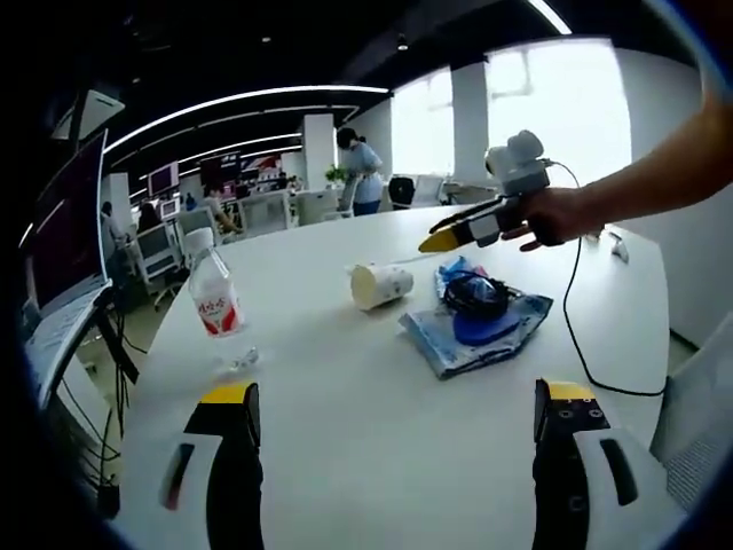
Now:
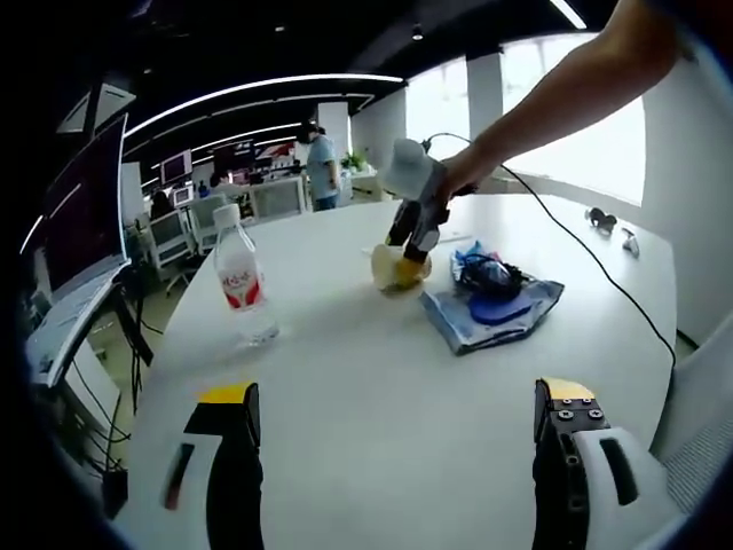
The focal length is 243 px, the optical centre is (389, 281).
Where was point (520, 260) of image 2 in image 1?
[506, 274]
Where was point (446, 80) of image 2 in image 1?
[431, 90]
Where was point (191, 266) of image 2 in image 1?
[179, 279]
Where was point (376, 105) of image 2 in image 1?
[361, 117]
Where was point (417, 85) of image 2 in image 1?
[402, 96]
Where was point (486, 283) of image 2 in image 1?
[470, 301]
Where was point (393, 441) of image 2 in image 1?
[376, 471]
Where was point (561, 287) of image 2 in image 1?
[550, 301]
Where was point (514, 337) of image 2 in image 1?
[501, 357]
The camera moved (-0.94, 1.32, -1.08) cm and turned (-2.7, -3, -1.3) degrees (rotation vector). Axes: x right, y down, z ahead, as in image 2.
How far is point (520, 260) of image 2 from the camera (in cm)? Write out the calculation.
Match in image 1: (506, 274)
Lens distortion: too large to triangulate
Estimated depth ~ 47.6 cm
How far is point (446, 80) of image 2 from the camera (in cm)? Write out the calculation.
Match in image 1: (431, 90)
Lens distortion: too large to triangulate
Estimated depth ~ 281.5 cm
